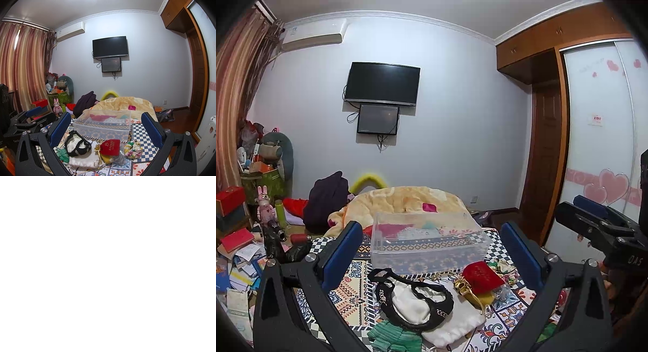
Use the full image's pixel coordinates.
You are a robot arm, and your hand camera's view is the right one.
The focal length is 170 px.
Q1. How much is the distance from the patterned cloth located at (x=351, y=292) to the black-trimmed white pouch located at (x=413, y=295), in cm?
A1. It's about 13 cm.

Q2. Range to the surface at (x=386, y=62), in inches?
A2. Depth: 56 in.

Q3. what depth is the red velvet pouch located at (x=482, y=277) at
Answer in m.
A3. Estimated at 0.24 m.

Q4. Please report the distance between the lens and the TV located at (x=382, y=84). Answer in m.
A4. About 1.41 m from the camera.

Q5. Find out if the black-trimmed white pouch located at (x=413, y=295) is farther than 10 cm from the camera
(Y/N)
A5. Y

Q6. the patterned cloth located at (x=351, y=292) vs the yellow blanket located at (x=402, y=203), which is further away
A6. The yellow blanket is farther.

